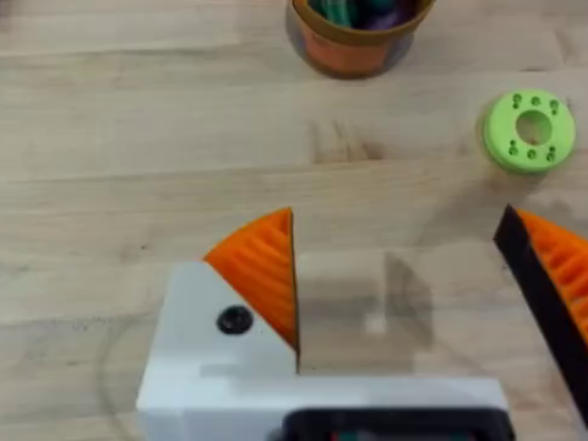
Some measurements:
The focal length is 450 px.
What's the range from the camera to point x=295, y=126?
47.6 centimetres
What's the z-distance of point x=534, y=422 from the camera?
45.0 centimetres
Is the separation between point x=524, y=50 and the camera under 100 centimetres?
yes
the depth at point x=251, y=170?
46.6 centimetres
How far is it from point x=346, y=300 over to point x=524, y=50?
34.6 centimetres
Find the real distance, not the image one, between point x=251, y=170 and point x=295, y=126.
6.7 centimetres
